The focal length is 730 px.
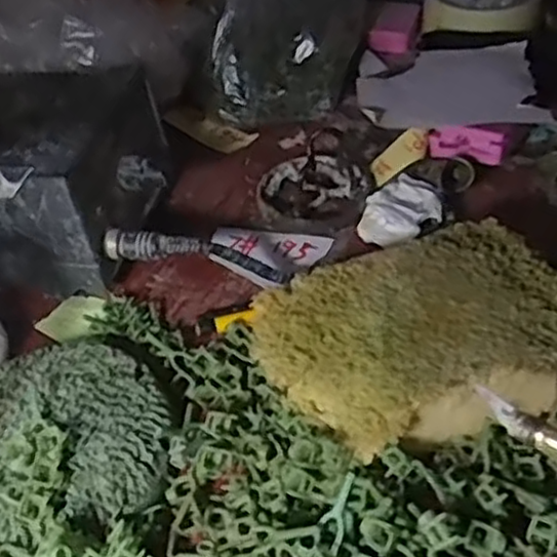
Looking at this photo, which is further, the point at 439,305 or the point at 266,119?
the point at 266,119

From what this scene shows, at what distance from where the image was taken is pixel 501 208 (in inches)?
17.89

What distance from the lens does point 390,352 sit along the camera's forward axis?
0.327 m

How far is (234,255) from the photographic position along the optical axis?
0.394 metres

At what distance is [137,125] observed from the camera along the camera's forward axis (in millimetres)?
425

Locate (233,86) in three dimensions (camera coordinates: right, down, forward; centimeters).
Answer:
(-3.2, -13.5, 50.7)

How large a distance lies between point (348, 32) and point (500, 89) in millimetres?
120

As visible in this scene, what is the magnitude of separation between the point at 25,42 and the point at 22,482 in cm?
28.1

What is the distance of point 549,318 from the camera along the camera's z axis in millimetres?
338

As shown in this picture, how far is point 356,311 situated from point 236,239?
121mm

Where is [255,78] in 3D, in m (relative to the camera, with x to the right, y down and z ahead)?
(-0.016, -0.140, 0.504)

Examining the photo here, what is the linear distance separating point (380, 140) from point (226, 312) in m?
0.185

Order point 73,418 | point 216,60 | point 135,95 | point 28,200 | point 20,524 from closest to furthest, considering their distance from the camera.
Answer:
point 20,524 < point 73,418 < point 28,200 < point 135,95 < point 216,60

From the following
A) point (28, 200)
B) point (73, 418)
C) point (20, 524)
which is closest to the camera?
point (20, 524)

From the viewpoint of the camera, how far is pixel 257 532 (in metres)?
0.298

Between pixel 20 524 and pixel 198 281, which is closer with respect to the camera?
pixel 20 524

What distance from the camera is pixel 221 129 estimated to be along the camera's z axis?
523mm

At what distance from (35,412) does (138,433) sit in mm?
49

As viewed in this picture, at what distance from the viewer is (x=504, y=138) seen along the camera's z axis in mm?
444

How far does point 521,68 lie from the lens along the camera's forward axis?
0.500 meters

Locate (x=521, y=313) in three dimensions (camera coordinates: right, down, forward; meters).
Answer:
(0.107, 0.015, 0.339)

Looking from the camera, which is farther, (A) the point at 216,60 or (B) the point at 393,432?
(A) the point at 216,60

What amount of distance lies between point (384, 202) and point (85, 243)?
6.88 inches
